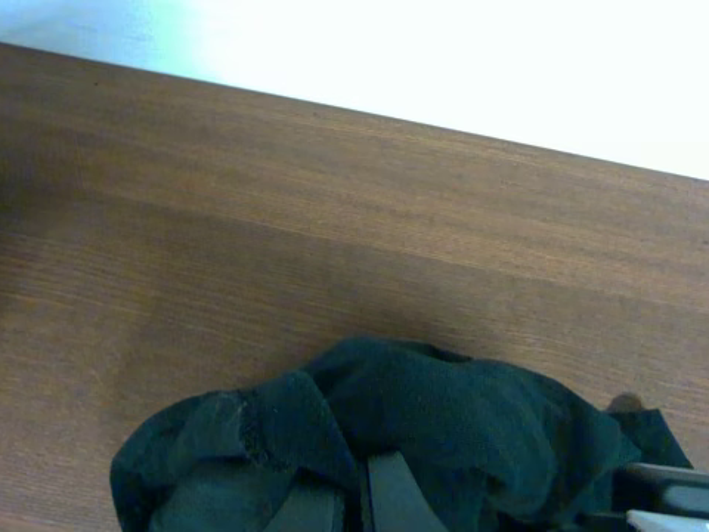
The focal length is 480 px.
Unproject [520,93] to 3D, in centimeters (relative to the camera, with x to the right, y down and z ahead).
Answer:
(14.8, -15.4, 42.5)

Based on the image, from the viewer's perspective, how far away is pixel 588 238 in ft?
1.42

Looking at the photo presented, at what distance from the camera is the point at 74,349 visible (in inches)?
14.26

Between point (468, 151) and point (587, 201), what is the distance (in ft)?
0.40

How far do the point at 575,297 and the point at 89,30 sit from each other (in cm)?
51.1

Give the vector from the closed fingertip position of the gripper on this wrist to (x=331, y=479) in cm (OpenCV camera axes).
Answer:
(-0.3, -0.4, -2.8)

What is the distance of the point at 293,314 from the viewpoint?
1.266 feet

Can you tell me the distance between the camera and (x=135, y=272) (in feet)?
1.29

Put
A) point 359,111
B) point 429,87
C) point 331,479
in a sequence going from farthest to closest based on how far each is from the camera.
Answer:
point 359,111
point 429,87
point 331,479

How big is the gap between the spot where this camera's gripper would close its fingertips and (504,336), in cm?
31.8

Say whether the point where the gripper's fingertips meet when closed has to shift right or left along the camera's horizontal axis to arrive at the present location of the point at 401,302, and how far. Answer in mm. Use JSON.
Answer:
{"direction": "right", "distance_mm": 39}

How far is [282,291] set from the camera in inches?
15.49

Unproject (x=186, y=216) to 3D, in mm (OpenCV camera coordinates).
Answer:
(-146, -43, 418)

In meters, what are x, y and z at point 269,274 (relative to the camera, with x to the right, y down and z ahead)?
(-0.070, 0.007, 0.399)

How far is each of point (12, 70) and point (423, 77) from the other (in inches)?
15.98

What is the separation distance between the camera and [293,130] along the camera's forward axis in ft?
1.53

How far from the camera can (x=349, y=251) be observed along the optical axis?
41.3cm

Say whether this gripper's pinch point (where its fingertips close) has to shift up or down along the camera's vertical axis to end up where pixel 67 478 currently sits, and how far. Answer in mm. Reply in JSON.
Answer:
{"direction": "down", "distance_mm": 110}

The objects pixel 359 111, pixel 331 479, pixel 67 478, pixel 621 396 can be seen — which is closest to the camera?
pixel 331 479

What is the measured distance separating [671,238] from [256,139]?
0.40 m

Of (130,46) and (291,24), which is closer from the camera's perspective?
(291,24)

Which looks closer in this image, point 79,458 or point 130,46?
point 79,458

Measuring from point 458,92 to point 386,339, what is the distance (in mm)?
235

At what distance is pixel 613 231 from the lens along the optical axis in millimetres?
438

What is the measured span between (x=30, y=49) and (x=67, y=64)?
1.78 inches

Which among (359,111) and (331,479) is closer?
(331,479)

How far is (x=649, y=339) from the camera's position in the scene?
0.40m
